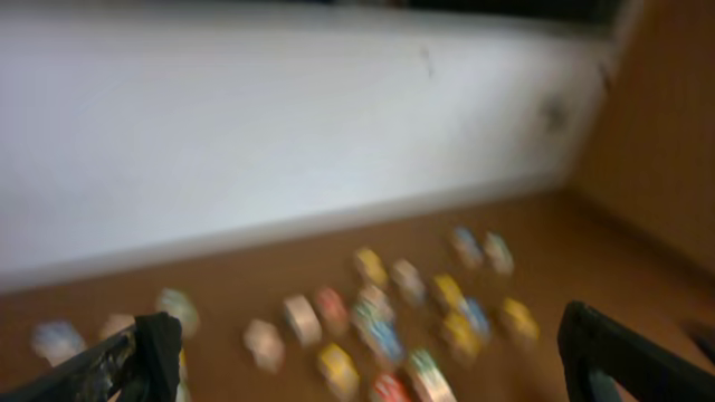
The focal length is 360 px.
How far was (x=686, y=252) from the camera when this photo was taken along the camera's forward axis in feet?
2.672

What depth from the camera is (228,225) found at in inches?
26.81

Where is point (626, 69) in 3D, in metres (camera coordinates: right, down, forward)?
(0.656, -0.324, 0.876)

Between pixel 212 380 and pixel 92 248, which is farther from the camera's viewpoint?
pixel 92 248

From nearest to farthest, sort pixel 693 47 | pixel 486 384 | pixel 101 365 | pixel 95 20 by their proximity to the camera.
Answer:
pixel 101 365 < pixel 95 20 < pixel 486 384 < pixel 693 47

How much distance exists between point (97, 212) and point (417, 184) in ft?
2.035

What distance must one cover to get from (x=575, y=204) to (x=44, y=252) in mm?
1169

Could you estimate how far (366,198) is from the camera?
803 mm

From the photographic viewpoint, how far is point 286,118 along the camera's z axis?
0.615 metres

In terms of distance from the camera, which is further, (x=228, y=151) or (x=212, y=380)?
(x=228, y=151)

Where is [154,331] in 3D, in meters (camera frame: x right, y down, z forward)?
(-0.046, 0.029, 0.082)

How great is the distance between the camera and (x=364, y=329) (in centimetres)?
54.5

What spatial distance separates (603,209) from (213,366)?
1010mm

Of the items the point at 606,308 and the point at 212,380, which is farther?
the point at 606,308

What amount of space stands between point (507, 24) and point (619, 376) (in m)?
0.787

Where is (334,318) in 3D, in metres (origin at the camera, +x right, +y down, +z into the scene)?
(-0.036, 0.181, 0.563)

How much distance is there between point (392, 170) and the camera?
2.600 feet

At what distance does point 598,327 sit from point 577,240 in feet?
2.962

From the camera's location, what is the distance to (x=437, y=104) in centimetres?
74.4

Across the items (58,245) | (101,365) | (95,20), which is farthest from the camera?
(58,245)

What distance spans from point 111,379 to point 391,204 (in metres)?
0.795

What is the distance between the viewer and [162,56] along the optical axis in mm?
485

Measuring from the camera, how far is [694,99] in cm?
76.4
